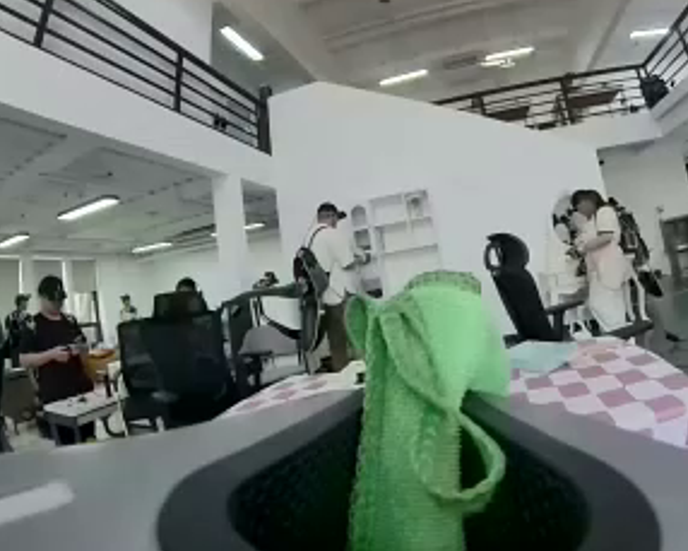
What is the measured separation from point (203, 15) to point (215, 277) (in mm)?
4593

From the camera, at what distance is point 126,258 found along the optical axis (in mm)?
7505

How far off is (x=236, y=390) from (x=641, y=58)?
11.21 m

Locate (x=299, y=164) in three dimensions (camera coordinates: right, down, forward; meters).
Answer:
(-0.605, -1.414, 4.578)

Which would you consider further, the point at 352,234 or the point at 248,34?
the point at 248,34

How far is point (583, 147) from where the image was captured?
11.160 feet

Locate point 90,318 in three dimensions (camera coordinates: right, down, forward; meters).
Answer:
(-5.256, 1.007, 7.077)

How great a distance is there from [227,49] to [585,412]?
778.4 cm

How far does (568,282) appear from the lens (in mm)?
3231

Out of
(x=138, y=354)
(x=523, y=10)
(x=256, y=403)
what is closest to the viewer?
(x=256, y=403)

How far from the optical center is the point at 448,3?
5.75 meters

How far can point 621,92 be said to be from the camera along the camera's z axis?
175.19 inches

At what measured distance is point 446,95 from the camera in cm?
814.8

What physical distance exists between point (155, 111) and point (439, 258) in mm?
3228

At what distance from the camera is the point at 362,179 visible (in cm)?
422.7

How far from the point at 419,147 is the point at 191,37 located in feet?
10.35

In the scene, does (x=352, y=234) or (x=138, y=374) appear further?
(x=352, y=234)

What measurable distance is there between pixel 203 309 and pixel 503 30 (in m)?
8.31

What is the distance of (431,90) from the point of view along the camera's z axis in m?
8.14

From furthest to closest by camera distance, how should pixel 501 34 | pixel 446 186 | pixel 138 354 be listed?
pixel 501 34 > pixel 446 186 > pixel 138 354

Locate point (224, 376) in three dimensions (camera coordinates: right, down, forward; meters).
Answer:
(-0.741, 0.628, 2.260)

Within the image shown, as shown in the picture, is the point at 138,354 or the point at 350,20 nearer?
the point at 138,354

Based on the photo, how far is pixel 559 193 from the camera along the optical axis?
3.52m
